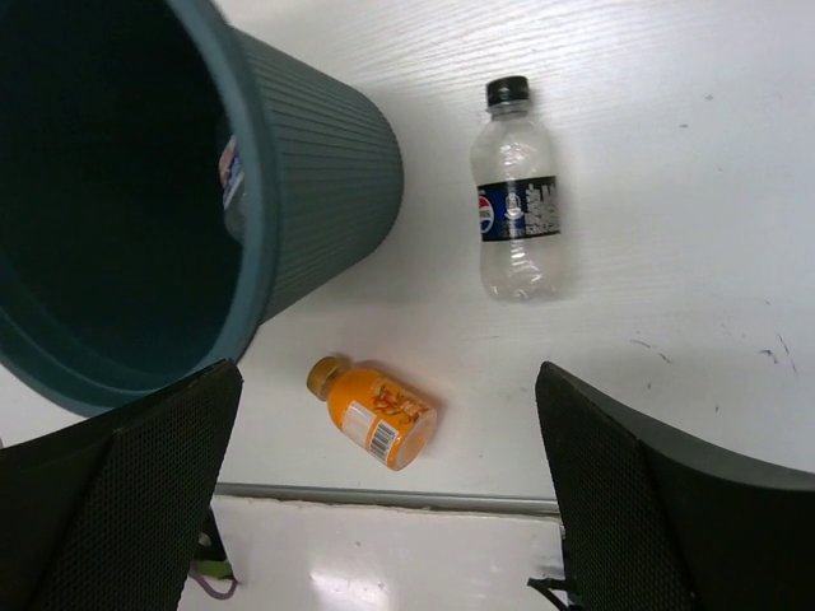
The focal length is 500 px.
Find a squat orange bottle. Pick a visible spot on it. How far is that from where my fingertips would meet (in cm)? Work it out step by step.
Where the fingertips would meet: at (386, 368), depth ~ 14.9 cm
Squat orange bottle: at (377, 414), depth ~ 41.6 cm
Ahead = object depth - fingertip depth = 41.6 - 14.9 = 26.7 cm
Right of the fingertips ~ -1.9 cm
Down from the fingertips ~ 6.8 cm
Distance = sqrt(ahead**2 + right**2 + down**2) = sqrt(26.7**2 + (-1.9)**2 + 6.8**2) = 27.6 cm
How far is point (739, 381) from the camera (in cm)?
37.3
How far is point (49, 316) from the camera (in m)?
0.29
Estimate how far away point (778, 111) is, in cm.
32.4
